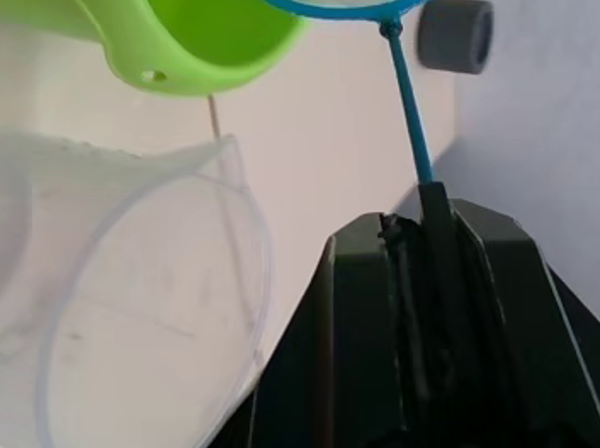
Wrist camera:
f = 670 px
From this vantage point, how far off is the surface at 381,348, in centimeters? Roughly 6.3cm.
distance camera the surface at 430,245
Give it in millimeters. Its depth is about 76mm.
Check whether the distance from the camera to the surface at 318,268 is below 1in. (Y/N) N
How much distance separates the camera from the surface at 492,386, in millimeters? Estimated at 62mm.
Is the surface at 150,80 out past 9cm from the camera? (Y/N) Y
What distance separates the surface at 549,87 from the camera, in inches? It's about 24.7in away.
